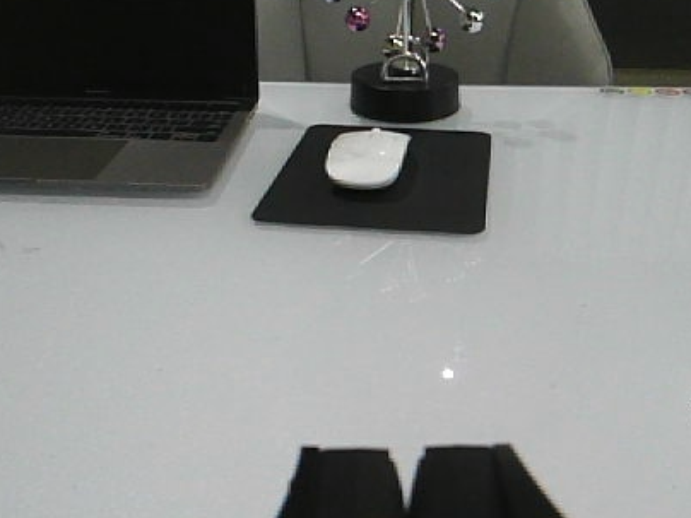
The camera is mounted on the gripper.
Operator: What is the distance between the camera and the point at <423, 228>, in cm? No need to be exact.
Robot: I'd estimate 57 centimetres.
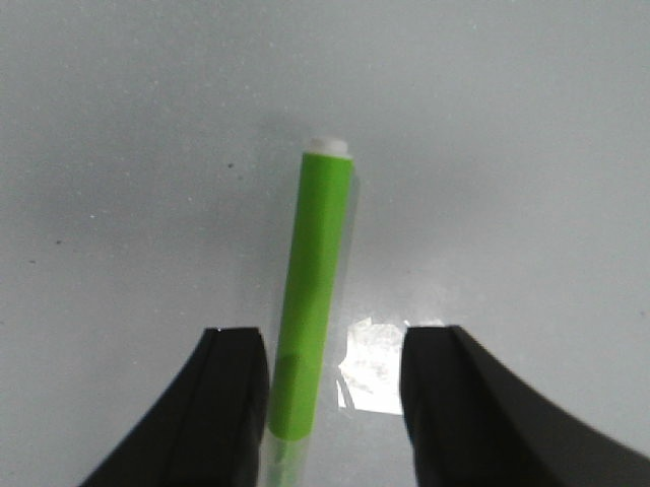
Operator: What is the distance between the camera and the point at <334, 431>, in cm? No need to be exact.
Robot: I'd estimate 17 centimetres.
